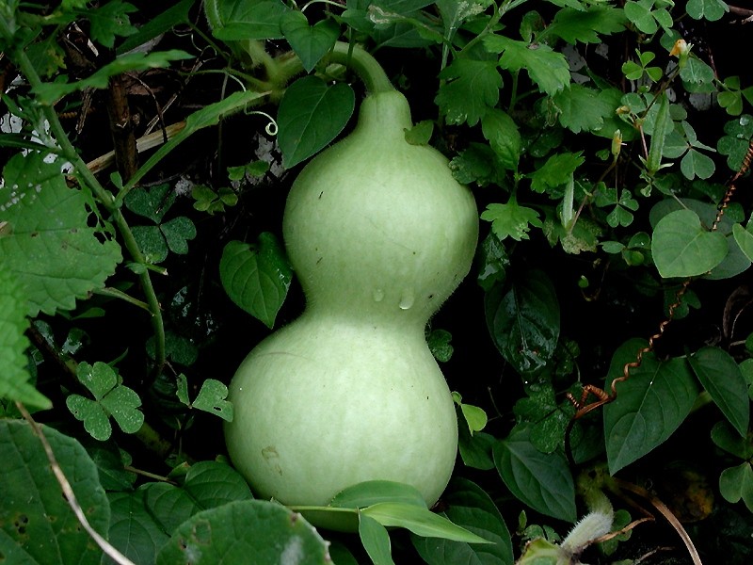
the broad green leaf at (645, 404) grasp width	0.038 m
grip width for the heart-shaped leaf at (256, 276)	0.031 m
the gourd stem at (361, 67) width across	0.011 m
nearer of the broad green leaf at (645, 404) and the vine stem at (104, 201)	The vine stem
